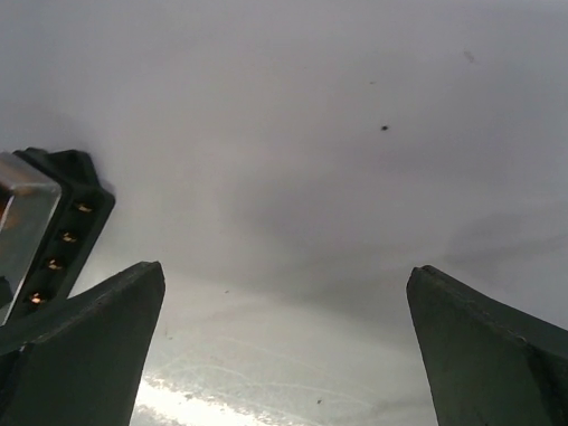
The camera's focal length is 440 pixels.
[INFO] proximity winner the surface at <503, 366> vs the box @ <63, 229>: surface at <503, 366>
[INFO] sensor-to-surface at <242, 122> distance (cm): 19.0
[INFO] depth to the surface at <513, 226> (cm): 16.0
